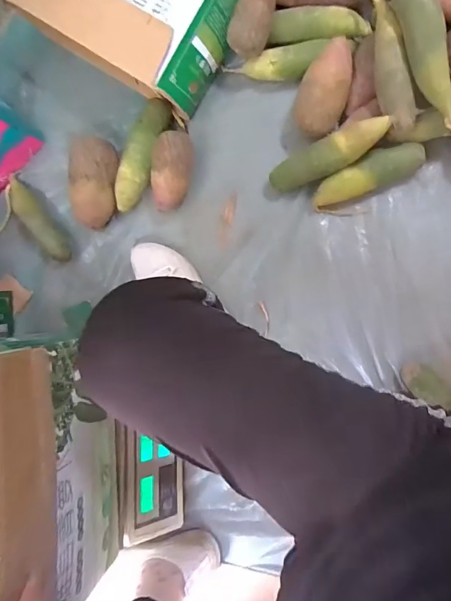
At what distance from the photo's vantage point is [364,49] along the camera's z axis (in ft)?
2.009

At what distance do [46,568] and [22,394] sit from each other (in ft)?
0.675

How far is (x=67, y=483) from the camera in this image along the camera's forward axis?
53.8cm

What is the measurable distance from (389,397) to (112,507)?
1.628 ft

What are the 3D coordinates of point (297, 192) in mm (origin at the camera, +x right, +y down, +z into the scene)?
(133, -199, 705)

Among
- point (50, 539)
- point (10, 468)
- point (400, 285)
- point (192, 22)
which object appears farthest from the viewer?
point (400, 285)

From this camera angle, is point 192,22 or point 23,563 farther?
point 192,22

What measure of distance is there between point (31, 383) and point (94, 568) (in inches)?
12.58

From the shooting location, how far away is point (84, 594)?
1.914 feet

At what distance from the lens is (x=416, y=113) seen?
0.611 meters

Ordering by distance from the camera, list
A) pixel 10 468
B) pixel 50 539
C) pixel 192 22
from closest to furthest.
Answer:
1. pixel 10 468
2. pixel 50 539
3. pixel 192 22

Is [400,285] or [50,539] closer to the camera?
[50,539]

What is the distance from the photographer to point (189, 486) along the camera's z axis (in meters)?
0.769

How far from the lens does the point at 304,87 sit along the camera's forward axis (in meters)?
0.633

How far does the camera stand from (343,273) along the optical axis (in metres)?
0.699

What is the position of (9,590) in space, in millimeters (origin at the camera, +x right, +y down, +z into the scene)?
(-210, 282, 433)

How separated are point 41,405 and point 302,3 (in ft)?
2.486

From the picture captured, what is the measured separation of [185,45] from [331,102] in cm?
25.3

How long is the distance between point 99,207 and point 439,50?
617mm

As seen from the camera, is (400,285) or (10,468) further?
(400,285)

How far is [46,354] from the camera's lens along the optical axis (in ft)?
1.653

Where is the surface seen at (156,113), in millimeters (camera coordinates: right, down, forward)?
(-127, -350, 726)

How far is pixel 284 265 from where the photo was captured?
2.357 ft
